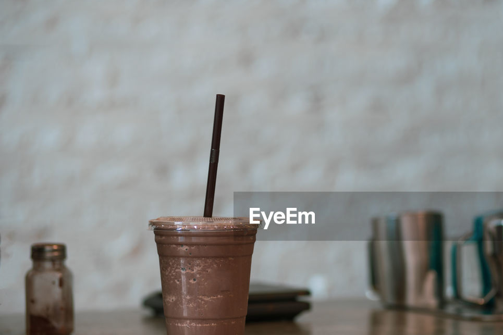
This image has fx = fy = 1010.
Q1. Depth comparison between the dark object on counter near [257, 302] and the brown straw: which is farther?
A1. dark object on counter

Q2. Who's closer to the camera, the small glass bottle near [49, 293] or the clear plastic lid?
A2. clear plastic lid

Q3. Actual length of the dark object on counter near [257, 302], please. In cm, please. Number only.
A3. 19.4

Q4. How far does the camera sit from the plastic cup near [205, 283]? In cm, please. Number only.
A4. 83.6

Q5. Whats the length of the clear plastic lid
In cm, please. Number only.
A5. 9.2

